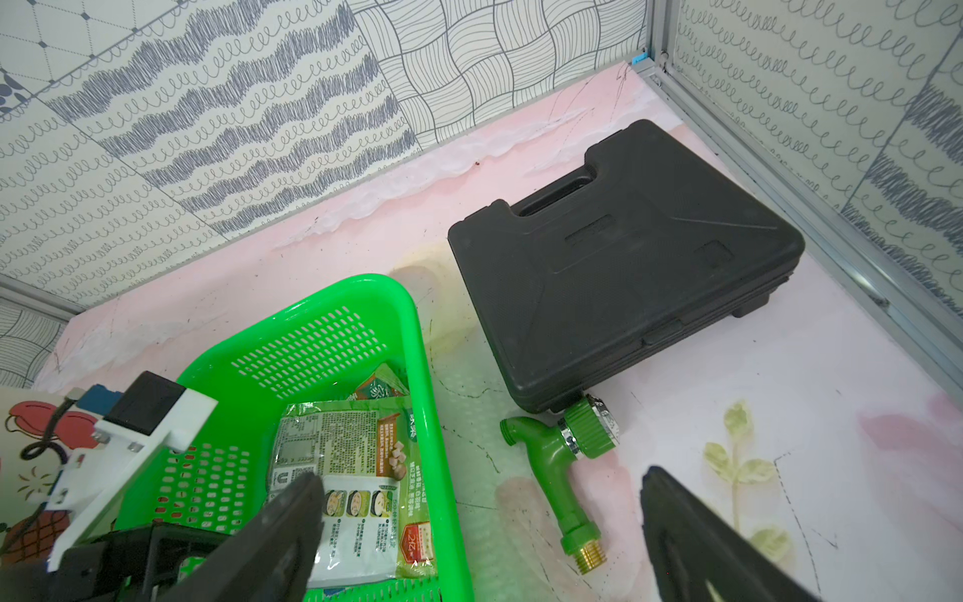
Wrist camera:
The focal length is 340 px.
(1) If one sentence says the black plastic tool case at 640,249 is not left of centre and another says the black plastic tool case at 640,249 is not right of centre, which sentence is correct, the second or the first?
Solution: The first.
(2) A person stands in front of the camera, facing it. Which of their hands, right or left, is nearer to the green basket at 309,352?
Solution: Right.
